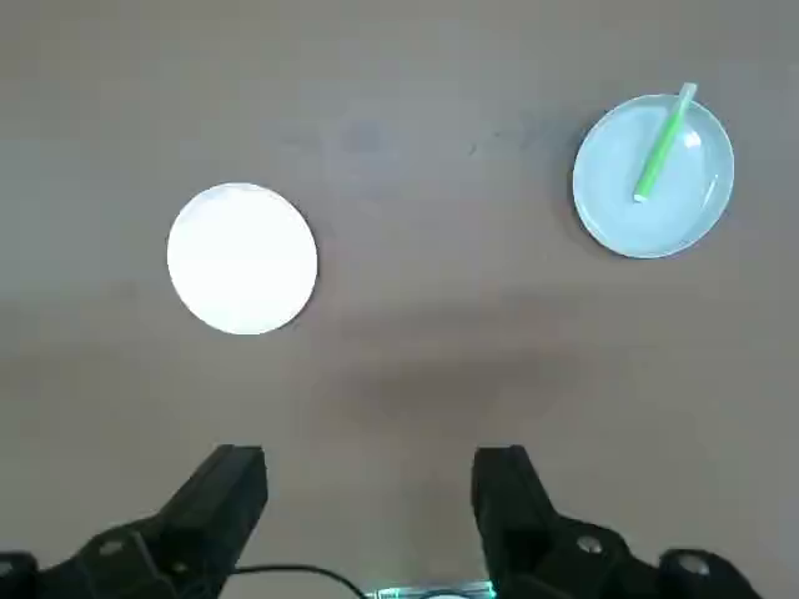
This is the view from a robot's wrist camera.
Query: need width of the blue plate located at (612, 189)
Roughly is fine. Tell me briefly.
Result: Maybe 185 mm.
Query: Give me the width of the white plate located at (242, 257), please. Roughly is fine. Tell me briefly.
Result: Probably around 187 mm.
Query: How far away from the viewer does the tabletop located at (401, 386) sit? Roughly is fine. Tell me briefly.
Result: About 626 mm.
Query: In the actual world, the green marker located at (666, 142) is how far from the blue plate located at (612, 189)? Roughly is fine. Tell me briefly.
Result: Roughly 74 mm in a straight line.
